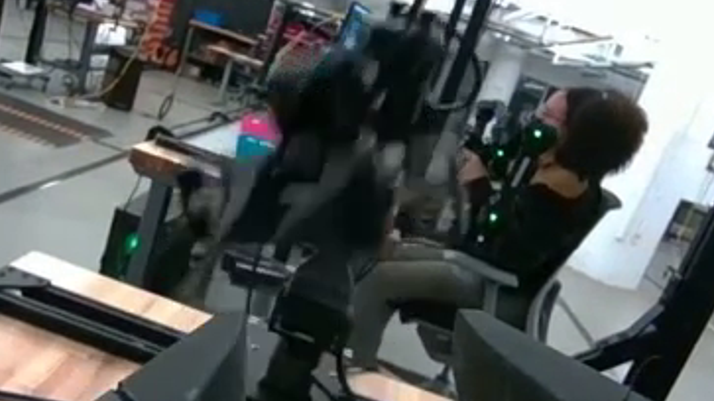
1. Tell me how far into the scene pixel (406, 116) sits, measured from the camera. (in meters) Just the number.
0.40
2. Looking at this photo, is pixel (358, 146) or pixel (105, 101) farther from where the picture was taken?
pixel (105, 101)
3. How much distance separates the camera from pixel (392, 166)? (in meters) Just the number.
0.40
4. How far are pixel (406, 116) and pixel (392, 166) from each other? (in meters) Just the number.
0.03
5. Pixel (168, 144) and pixel (191, 34): which is further from the camera?
pixel (191, 34)
6. does pixel (583, 12) exceed 10m in distance from the camera
nope
7. What's the spatial distance between pixel (168, 144) and pixel (191, 34)? (in meters) Just the number.
3.63
